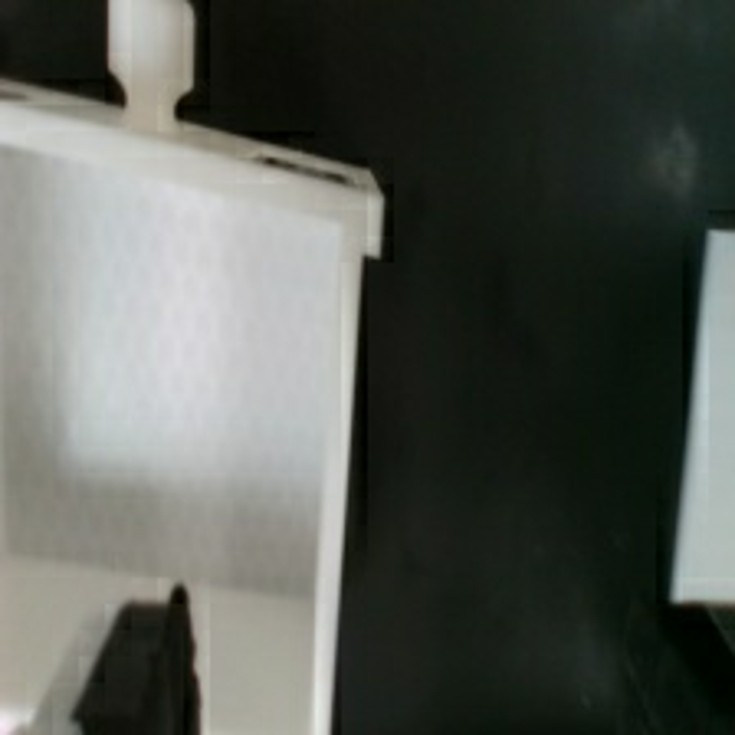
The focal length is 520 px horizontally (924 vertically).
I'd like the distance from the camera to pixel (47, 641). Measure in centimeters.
Maybe 15.1 cm.
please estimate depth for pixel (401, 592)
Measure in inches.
I'd estimate 6.9 in.
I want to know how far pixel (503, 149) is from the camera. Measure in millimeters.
The depth is 156 mm.
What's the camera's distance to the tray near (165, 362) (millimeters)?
Maybe 157 mm.
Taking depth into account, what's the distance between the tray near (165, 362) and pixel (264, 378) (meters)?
Just about 0.029 m.
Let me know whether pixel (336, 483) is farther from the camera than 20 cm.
No
